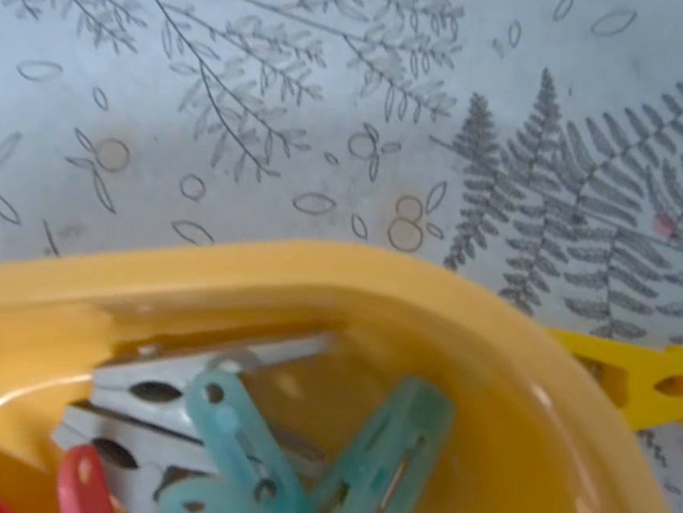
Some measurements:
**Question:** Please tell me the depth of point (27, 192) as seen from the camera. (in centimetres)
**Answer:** 13.8 cm

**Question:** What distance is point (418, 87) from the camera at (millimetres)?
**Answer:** 142 mm

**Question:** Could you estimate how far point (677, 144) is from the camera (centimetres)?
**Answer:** 14.3 cm

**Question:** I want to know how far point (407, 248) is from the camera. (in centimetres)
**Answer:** 13.9 cm

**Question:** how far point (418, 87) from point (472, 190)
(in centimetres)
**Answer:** 2.9 cm

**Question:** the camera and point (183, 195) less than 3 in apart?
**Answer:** Nope

